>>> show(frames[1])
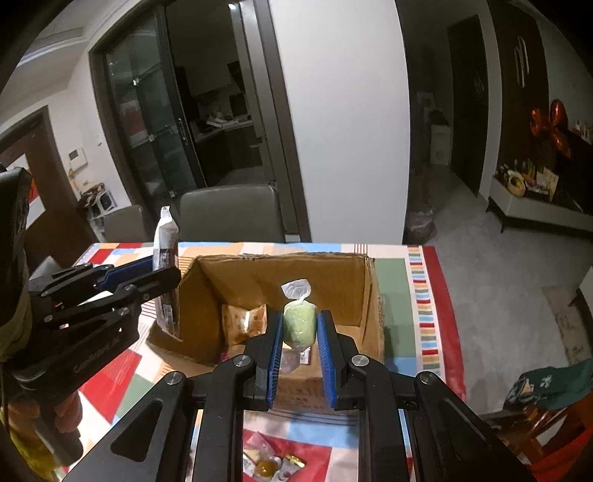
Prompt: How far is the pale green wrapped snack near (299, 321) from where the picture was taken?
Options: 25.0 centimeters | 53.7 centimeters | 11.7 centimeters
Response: 11.7 centimeters

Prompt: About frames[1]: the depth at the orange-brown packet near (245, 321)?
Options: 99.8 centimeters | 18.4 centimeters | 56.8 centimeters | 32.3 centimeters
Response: 32.3 centimeters

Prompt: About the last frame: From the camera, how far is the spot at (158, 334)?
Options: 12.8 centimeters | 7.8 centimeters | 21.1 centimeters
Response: 21.1 centimeters

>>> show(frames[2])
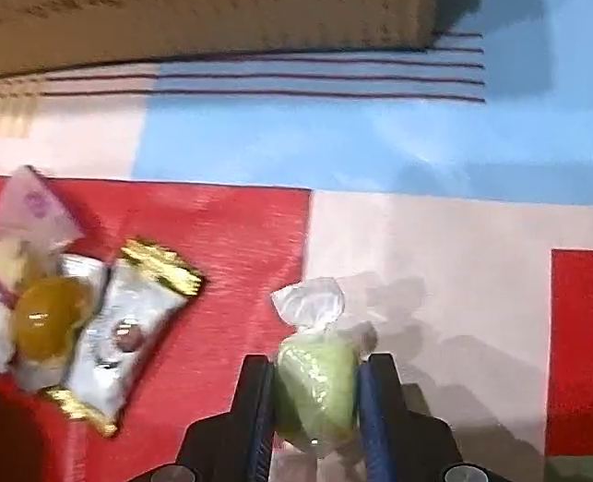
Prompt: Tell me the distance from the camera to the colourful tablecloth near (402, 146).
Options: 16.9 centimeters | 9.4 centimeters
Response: 16.9 centimeters

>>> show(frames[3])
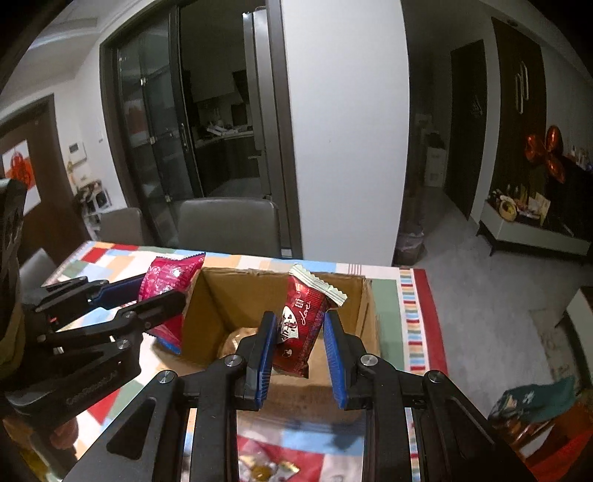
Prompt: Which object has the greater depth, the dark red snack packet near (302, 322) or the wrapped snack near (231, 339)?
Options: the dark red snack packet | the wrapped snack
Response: the wrapped snack

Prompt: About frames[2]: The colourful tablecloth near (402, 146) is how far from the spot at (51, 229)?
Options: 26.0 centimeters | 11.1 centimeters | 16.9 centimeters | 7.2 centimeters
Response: 11.1 centimeters

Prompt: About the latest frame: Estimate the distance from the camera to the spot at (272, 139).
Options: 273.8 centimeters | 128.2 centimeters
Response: 128.2 centimeters

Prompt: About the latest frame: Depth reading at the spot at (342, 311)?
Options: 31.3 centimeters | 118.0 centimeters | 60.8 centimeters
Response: 31.3 centimeters

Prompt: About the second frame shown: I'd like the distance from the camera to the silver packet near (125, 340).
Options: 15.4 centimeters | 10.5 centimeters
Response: 15.4 centimeters

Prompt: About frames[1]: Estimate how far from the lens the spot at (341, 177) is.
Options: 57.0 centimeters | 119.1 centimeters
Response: 119.1 centimeters

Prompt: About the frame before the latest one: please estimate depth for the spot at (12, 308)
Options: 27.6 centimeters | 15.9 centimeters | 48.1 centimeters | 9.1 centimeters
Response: 15.9 centimeters

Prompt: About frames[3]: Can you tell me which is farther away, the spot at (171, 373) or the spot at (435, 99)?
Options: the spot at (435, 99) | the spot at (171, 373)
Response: the spot at (435, 99)

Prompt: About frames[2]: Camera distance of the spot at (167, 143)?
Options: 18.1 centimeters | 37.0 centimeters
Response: 18.1 centimeters

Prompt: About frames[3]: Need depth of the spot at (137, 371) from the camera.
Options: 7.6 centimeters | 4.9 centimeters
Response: 7.6 centimeters

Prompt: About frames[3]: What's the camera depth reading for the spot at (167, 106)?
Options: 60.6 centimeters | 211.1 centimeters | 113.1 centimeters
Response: 113.1 centimeters

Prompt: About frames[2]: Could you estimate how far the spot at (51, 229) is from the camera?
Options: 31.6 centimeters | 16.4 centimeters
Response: 16.4 centimeters

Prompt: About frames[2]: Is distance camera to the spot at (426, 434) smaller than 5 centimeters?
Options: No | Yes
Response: No

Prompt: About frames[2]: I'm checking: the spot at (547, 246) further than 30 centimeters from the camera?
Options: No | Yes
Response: No

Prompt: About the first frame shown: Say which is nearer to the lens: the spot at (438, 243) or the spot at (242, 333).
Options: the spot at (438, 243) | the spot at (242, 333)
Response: the spot at (242, 333)

